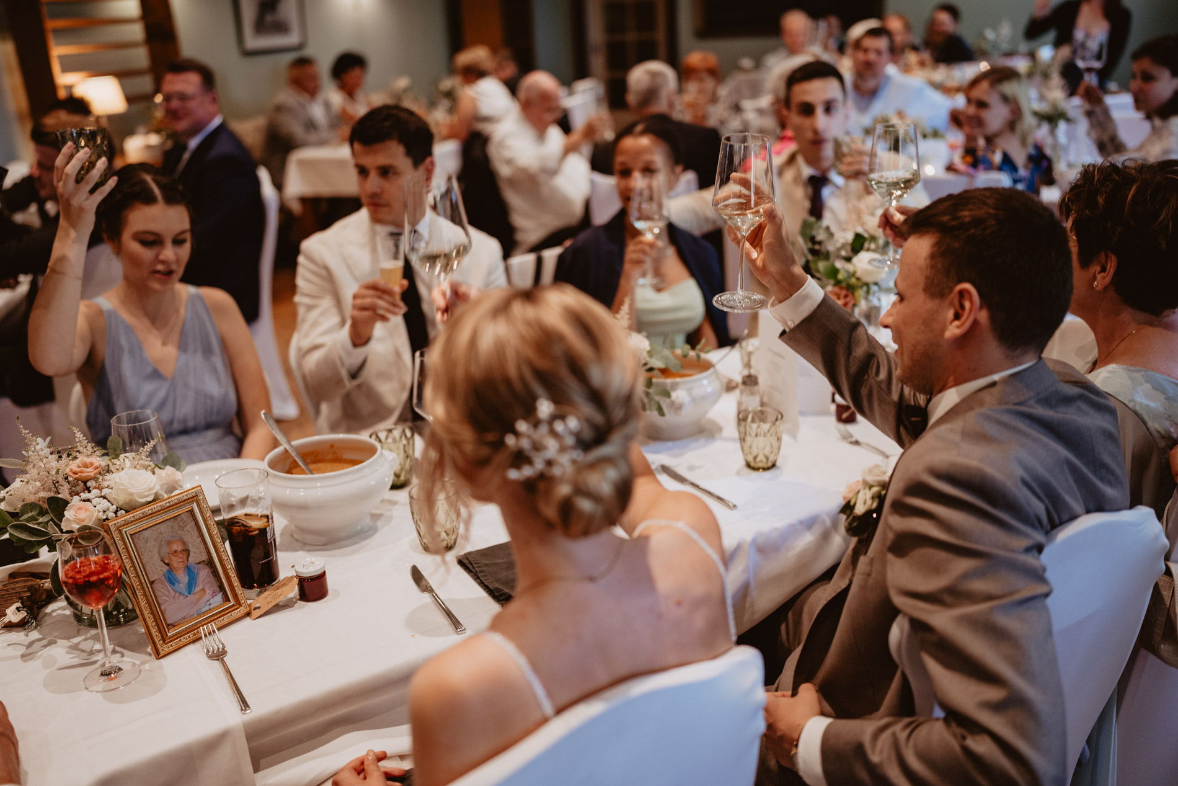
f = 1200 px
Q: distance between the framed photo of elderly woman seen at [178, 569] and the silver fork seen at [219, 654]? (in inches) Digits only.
4.7
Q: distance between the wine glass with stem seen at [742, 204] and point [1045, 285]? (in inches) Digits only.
17.4
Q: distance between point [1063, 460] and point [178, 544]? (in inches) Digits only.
40.4
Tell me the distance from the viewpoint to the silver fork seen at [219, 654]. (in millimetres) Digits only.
1399
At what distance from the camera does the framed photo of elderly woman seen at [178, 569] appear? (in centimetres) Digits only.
144.0
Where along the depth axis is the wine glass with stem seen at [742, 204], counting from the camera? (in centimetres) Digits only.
163.8
